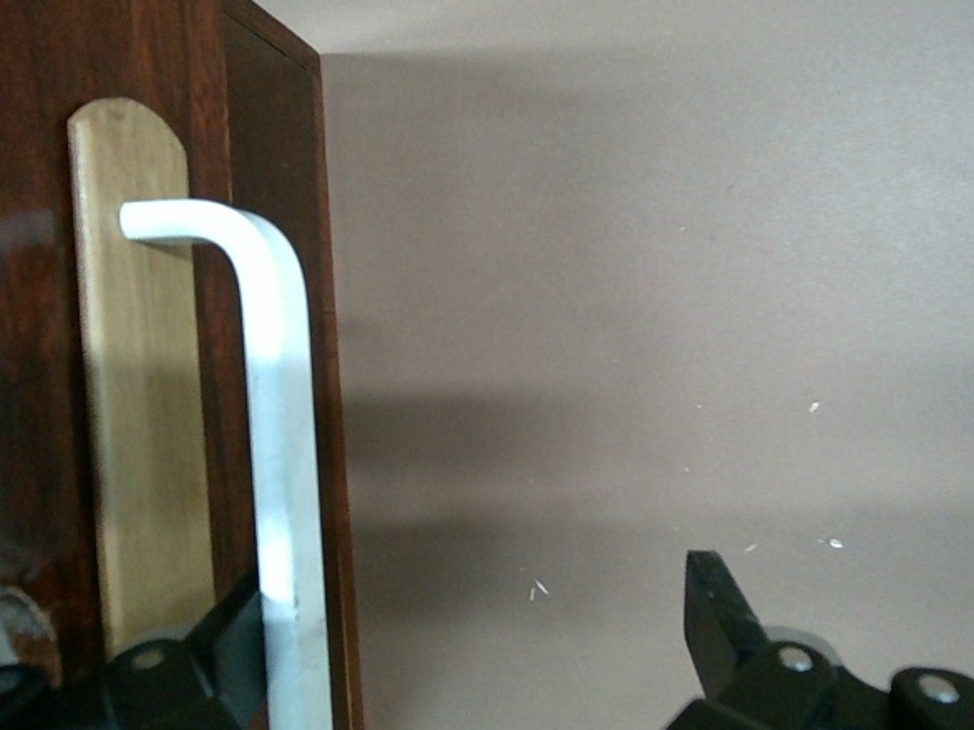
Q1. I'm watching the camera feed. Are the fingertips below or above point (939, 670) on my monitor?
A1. The fingertips appear above point (939, 670) in the photo.

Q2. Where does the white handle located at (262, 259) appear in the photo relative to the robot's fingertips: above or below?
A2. In the photo, the white handle located at (262, 259) is above the robot's fingertips.

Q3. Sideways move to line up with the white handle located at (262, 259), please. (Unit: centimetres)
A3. About 4.1 cm to the left, I think.

